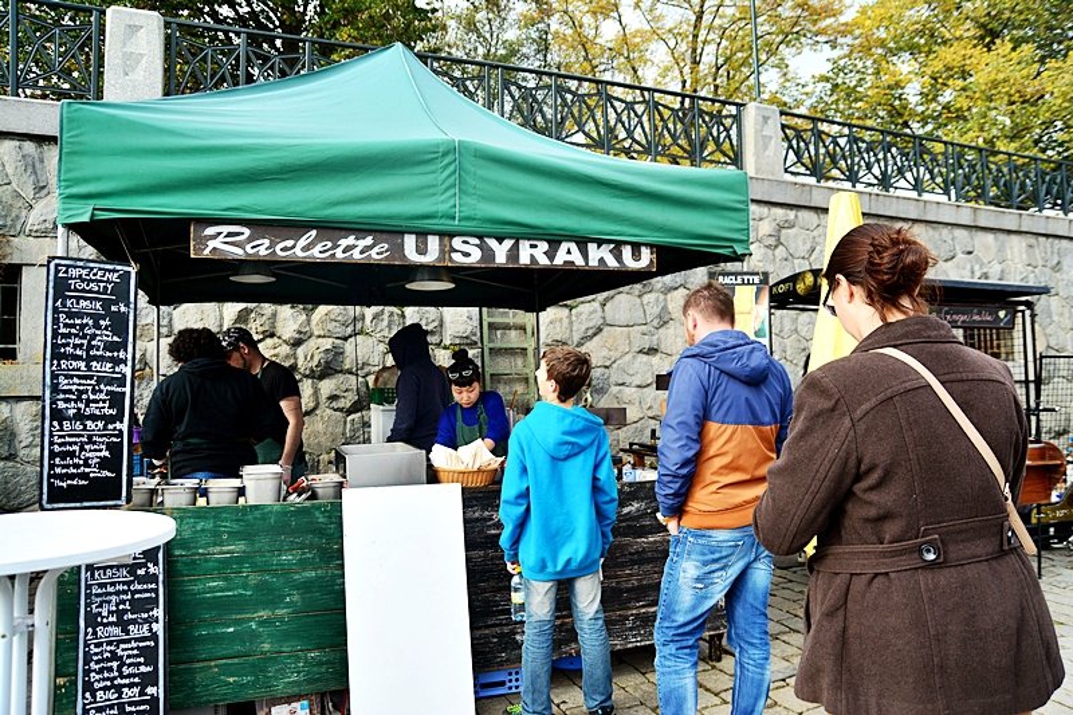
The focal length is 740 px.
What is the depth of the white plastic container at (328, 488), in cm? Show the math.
Opposite edges: (308, 484), (344, 484)
True size ≈ 17.6 cm
Size in pixels = 344 − 308 = 36 px
Depth = focal length × true size / size in pixels = 740 × 17.6 / 36 = 361.8 cm
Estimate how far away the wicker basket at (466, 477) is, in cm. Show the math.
Opposite edges: (434, 473), (499, 473)
True size ≈ 32.7 cm
Size in pixels = 499 − 434 = 65 px
Depth = focal length × true size / size in pixels = 740 × 32.7 / 65 = 372.3 cm
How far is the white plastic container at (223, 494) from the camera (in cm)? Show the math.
Opposite edges: (206, 487), (241, 487)
True size ≈ 16.2 cm
Size in pixels = 241 − 206 = 35 px
Depth = focal length × true size / size in pixels = 740 × 16.2 / 35 = 342.5 cm
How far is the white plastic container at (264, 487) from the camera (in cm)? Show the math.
Opposite edges: (242, 483), (283, 483)
True size ≈ 18.6 cm
Size in pixels = 283 − 242 = 41 px
Depth = focal length × true size / size in pixels = 740 × 18.6 / 41 = 335.7 cm
